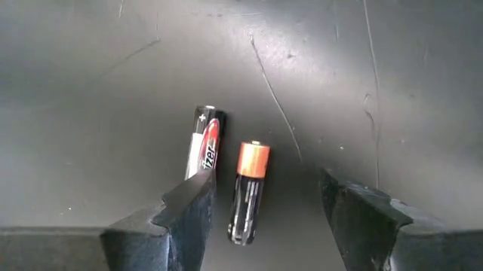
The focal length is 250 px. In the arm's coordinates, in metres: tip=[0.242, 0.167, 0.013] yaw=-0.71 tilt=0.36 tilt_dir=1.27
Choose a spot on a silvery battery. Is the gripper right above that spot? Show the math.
Silvery battery: at (208, 116)
Going straight down, the gripper lands at: (267, 173)
Offset right in the image ≈ -0.030 m
Offset up in the image ≈ 0.028 m
Image right, in the arm's axes = (cos(yaw), sin(yaw)) = (cos(-0.71), sin(-0.71)) = (0.758, -0.652)
Image up, in the arm's axes = (-sin(yaw), cos(yaw)) = (0.652, 0.758)
Move = offset right * image right + offset up * image up = -0.030 * (0.758, -0.652) + 0.028 * (0.652, 0.758) = (-0.004, 0.041) m
Goal = tip + move = (0.242, 0.167) + (-0.004, 0.041) = (0.238, 0.208) m
Length of the move = sqrt((-0.004)^2 + 0.041^2) = 0.041 m
Lined up (within 0.02 m)? 0.041 >= 0.02, so no
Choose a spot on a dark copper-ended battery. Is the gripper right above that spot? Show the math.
Dark copper-ended battery: at (253, 151)
Going straight down, the gripper lands at: (267, 173)
Offset right in the image ≈ -0.007 m
Offset up in the image ≈ 0.011 m
Image right, in the arm's axes = (cos(yaw), sin(yaw)) = (cos(-0.71), sin(-0.71)) = (0.758, -0.652)
Image up, in the arm's axes = (-sin(yaw), cos(yaw)) = (0.652, 0.758)
Move = offset right * image right + offset up * image up = -0.007 * (0.758, -0.652) + 0.011 * (0.652, 0.758) = (0.002, 0.013) m
Goal = tip + move = (0.242, 0.167) + (0.002, 0.013) = (0.244, 0.180) m
Length of the move = sqrt(0.002^2 + 0.013^2) = 0.013 m
Lined up (within 0.02 m)? 0.013 < 0.02, so yes
